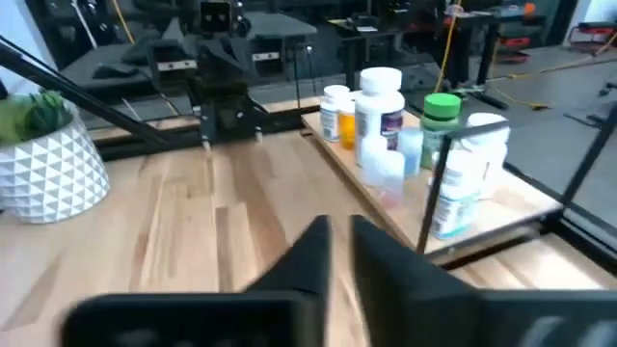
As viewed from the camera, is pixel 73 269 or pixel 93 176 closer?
pixel 73 269

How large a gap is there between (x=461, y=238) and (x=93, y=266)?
42.3 cm

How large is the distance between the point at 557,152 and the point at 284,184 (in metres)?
2.344

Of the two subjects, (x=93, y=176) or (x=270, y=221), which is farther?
(x=93, y=176)

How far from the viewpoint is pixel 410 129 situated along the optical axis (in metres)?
0.406

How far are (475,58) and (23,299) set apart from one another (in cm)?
373.5

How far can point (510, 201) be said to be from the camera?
367 millimetres

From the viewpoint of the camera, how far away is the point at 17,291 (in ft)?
1.132

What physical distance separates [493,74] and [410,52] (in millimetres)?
1042

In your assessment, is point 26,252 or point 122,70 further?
point 122,70

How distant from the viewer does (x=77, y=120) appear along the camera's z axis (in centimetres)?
45.0

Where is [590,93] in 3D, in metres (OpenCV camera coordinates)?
(2.641, -0.769, 2.970)

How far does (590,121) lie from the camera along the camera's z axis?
97.45 inches

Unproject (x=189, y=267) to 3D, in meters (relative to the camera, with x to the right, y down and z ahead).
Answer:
(-0.148, 0.111, 0.364)

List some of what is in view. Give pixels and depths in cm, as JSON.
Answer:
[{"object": "green cap", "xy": [442, 106], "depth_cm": 38.4}]

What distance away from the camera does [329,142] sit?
0.519 meters

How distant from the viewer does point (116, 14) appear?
280.0 centimetres

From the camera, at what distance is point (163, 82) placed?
16.09 inches
